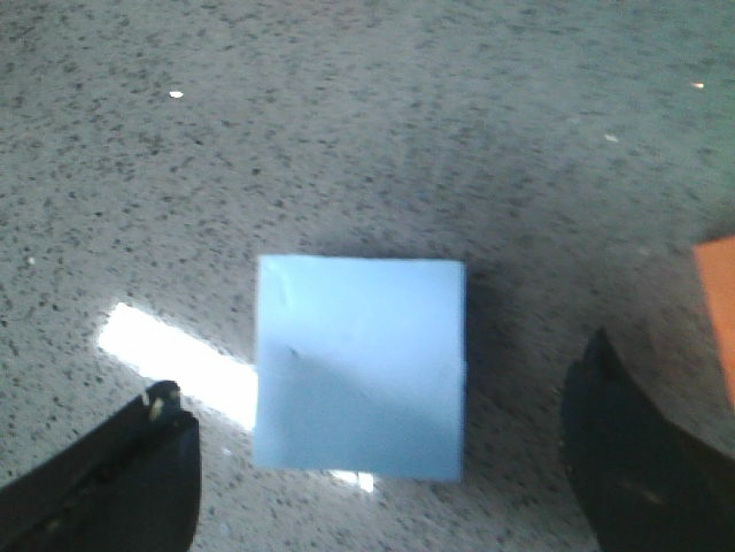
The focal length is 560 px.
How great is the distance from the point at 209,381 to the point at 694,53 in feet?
0.751

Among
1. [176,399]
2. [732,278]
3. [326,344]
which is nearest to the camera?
[176,399]

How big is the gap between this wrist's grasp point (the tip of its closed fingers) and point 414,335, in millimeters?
47

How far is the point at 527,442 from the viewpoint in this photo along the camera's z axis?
0.212 m

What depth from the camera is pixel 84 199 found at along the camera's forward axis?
0.756 feet

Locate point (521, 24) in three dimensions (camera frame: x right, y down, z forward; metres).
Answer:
(0.064, -0.095, 0.229)

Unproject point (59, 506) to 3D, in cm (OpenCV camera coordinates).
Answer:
(-3.9, 3.1, 7.2)

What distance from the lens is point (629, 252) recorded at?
8.53 inches

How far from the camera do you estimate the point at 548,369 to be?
0.702 ft

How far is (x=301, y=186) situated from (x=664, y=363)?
0.503 feet

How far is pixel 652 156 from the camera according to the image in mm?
220

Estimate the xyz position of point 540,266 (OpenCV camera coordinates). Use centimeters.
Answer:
(6.8, 0.1, 21.8)

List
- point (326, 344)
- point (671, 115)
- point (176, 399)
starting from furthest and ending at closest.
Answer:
point (671, 115)
point (326, 344)
point (176, 399)

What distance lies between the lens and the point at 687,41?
0.736ft

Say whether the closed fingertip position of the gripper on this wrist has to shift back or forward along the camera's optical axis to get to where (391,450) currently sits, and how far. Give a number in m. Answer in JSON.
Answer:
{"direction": "forward", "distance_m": 0.042}

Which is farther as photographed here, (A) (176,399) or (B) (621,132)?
(B) (621,132)

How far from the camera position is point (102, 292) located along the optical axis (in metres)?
0.226

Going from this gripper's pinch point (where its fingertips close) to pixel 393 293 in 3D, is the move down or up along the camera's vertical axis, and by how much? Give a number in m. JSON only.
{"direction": "up", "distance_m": 0.023}

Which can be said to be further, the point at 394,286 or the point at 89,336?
the point at 89,336

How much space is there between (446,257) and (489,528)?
10.1 centimetres

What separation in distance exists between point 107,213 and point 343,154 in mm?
98

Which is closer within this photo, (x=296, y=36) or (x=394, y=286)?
(x=394, y=286)

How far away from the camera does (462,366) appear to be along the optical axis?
0.160 meters

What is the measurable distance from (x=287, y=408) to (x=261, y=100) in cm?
13.0

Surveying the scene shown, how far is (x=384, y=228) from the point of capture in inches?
8.79

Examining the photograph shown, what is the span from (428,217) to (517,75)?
2.65 inches

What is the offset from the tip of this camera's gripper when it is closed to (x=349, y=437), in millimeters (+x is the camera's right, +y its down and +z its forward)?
(-7, 17, 42)
